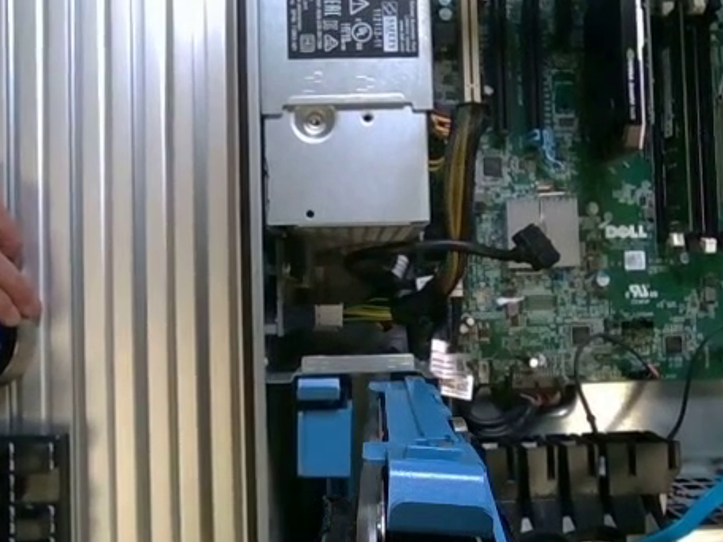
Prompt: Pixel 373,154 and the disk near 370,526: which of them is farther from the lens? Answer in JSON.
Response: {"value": "pixel 373,154"}

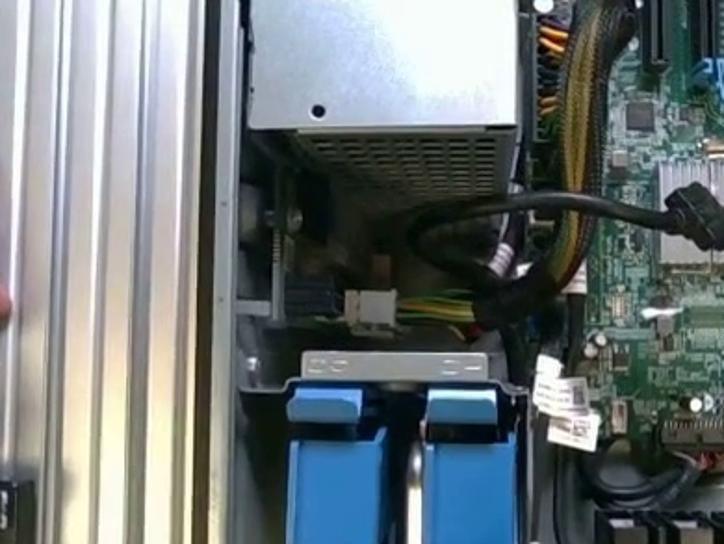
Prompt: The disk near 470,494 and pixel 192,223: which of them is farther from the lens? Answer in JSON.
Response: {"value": "pixel 192,223"}

